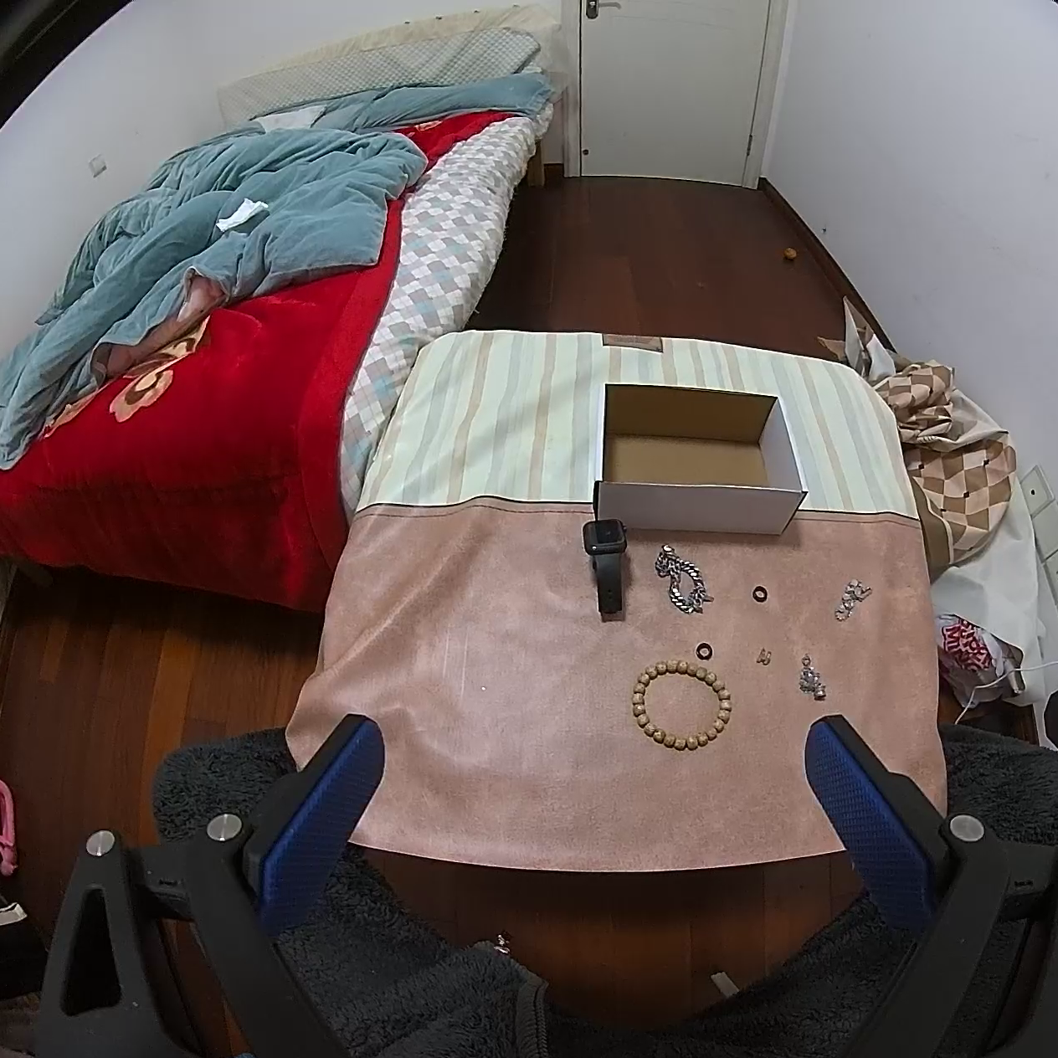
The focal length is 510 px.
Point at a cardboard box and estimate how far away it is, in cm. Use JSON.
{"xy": [682, 459], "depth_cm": 50.8}
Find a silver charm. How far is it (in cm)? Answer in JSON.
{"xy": [669, 564], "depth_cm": 45.0}
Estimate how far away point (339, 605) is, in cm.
42.7
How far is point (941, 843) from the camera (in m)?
0.061
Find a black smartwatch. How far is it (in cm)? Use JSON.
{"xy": [603, 538], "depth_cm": 41.0}
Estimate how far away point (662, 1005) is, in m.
0.590
